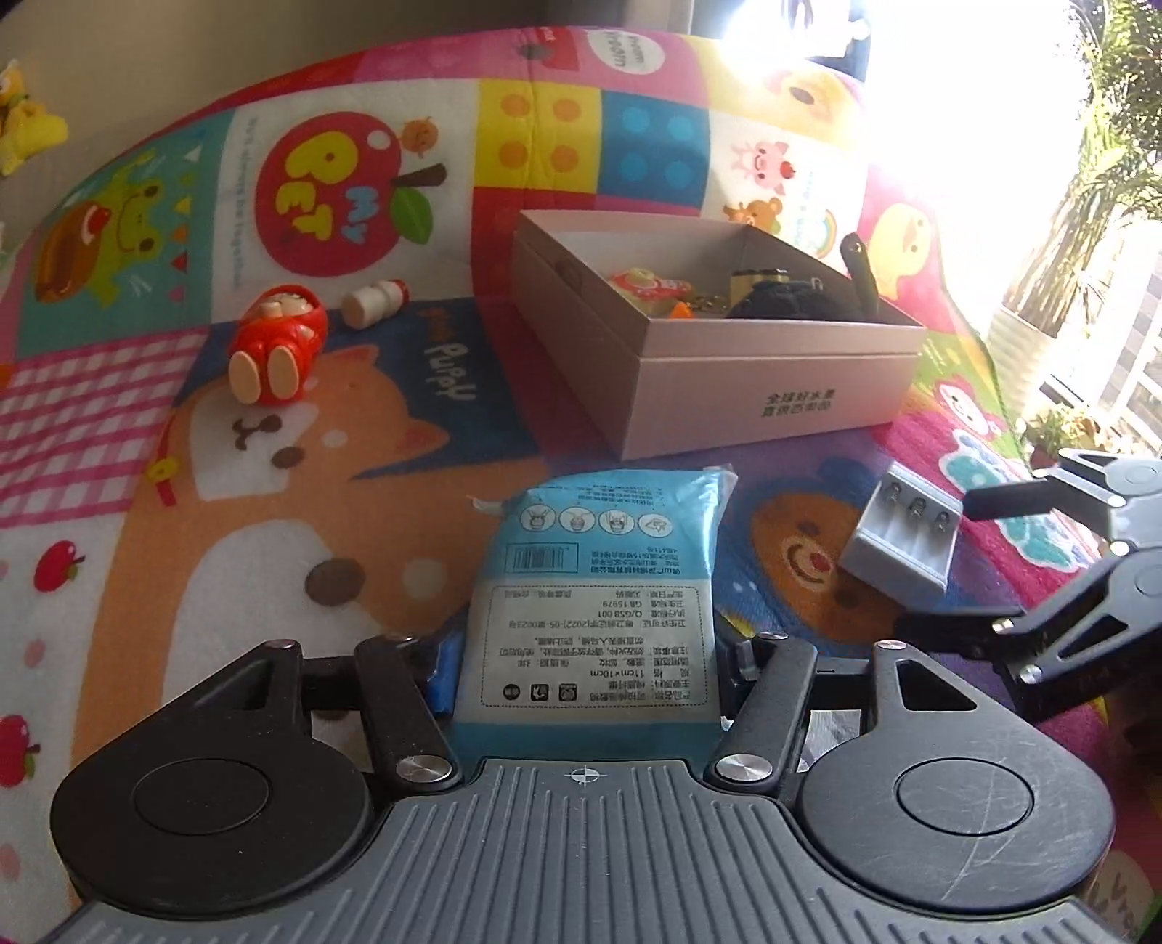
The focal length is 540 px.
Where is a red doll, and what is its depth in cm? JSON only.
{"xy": [273, 342], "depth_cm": 22.3}
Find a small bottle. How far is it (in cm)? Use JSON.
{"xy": [375, 302], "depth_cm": 31.6}
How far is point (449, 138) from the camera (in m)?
0.340
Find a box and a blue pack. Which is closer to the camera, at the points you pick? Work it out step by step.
Box: pixel (727, 393), depth: about 24.4 cm
Blue pack: pixel (592, 582), depth: about 11.8 cm
Compare the depths: 11.8 < 24.4
Closer to the camera: blue pack
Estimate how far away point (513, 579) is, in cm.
11.8
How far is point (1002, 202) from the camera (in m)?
1.355
